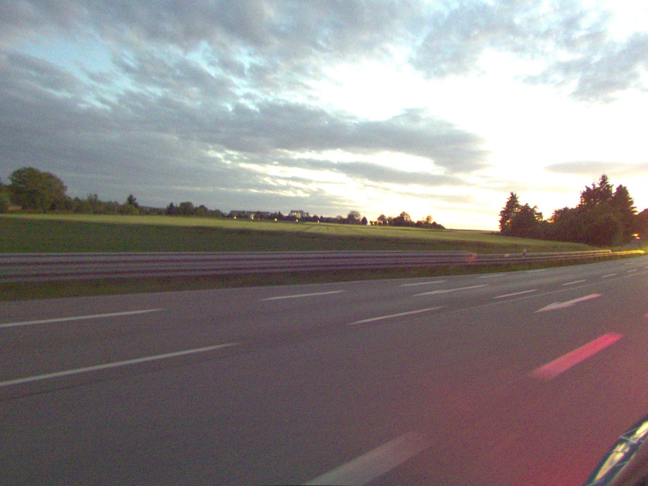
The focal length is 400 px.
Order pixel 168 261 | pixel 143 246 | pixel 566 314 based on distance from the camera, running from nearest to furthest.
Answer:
pixel 566 314
pixel 168 261
pixel 143 246

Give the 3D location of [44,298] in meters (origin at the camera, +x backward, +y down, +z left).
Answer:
(-10.88, 1.47, 7.73)

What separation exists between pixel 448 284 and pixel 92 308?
458 inches

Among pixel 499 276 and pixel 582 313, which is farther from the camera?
pixel 499 276

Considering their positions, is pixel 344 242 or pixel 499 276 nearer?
pixel 499 276

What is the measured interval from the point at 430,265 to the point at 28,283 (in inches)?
644

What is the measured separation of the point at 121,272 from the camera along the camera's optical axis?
12189 mm

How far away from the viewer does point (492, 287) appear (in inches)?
560

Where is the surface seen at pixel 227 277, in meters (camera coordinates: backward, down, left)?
(-16.21, 1.34, 3.91)

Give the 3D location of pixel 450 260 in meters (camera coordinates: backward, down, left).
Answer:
(-21.13, 0.88, -6.57)

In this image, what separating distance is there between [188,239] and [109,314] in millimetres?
24647

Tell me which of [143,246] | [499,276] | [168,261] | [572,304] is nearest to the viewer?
[572,304]

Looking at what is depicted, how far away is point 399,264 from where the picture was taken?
62.0 ft

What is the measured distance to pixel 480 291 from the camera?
42.1 feet

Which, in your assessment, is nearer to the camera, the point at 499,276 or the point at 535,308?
the point at 535,308

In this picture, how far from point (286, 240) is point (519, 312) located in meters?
26.8

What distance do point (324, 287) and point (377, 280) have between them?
137 inches

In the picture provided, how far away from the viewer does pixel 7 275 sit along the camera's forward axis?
412 inches

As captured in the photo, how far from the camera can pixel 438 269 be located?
20.7 metres

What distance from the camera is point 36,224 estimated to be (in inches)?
1641

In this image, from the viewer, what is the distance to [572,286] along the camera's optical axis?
48.1ft

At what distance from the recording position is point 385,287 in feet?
44.8

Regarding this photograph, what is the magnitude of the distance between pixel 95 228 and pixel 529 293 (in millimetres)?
40206
